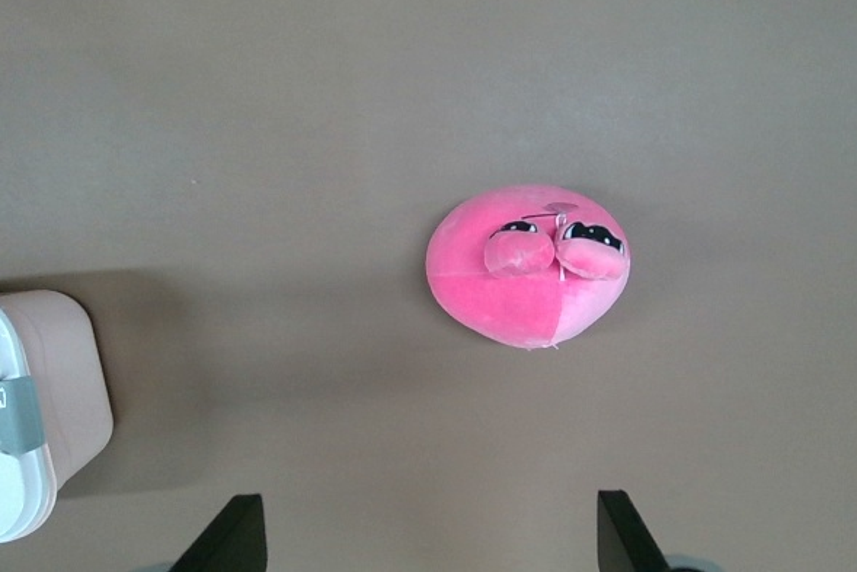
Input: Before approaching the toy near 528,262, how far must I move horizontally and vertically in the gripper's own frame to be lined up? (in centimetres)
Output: 5.6 cm right and 5.4 cm up
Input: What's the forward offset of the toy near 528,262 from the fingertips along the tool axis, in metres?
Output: Around 0.247 m
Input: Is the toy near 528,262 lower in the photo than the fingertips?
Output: No
